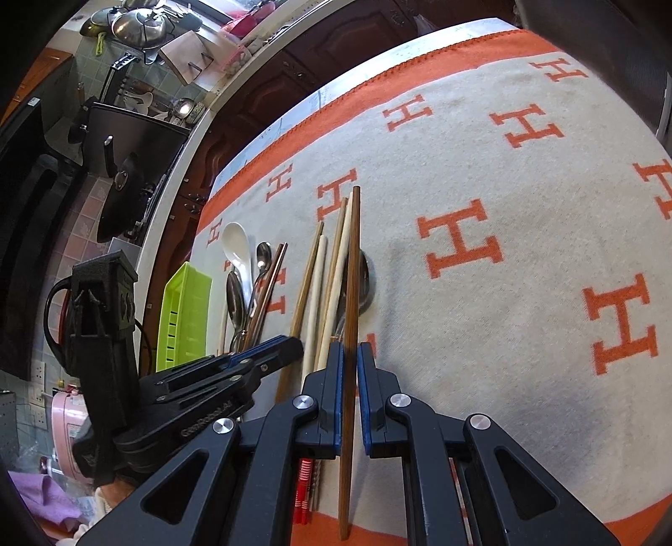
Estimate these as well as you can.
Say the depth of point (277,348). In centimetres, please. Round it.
17 centimetres
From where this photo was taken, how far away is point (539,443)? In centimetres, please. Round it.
9 centimetres
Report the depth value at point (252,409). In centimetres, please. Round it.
22 centimetres
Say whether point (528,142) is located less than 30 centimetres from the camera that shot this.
yes
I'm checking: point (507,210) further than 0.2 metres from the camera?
no
